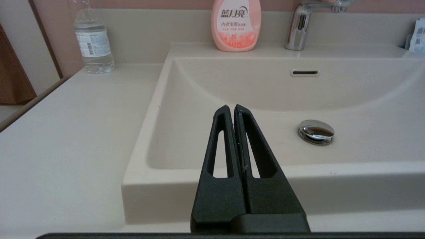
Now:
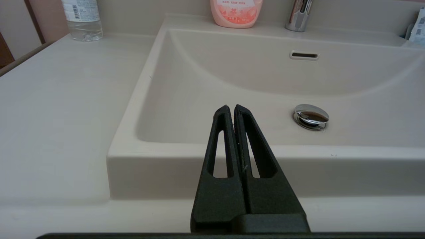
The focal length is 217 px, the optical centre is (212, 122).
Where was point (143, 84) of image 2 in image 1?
[152, 114]
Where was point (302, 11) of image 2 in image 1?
[300, 28]
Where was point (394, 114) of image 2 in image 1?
[401, 124]
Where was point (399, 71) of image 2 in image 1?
[401, 81]
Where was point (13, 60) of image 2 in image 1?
[35, 96]
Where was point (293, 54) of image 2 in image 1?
[293, 72]
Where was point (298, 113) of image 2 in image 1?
[304, 129]
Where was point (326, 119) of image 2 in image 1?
[332, 134]
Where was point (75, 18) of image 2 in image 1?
[90, 54]
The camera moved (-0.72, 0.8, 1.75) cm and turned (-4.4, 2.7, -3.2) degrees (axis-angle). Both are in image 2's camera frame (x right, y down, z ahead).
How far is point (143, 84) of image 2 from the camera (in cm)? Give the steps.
Match in image 1: (152, 114)
Lens distortion: small
With the camera's turn undone = (152, 114) rotated by (4.4, -2.7, 3.2) degrees = (141, 93)
Disparity in y = 93 - 84 = 9 px, too small to triangulate
Depth by eye ≈ 22.8 cm
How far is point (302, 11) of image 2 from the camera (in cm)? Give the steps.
Match in image 1: (300, 28)
Lens distortion: small
With the camera's turn undone = (300, 28) rotated by (4.4, -2.7, 3.2) degrees = (297, 14)
Disparity in x = 297 - 302 = -5 px, too small to triangulate
Depth by eye ≈ 48.8 cm
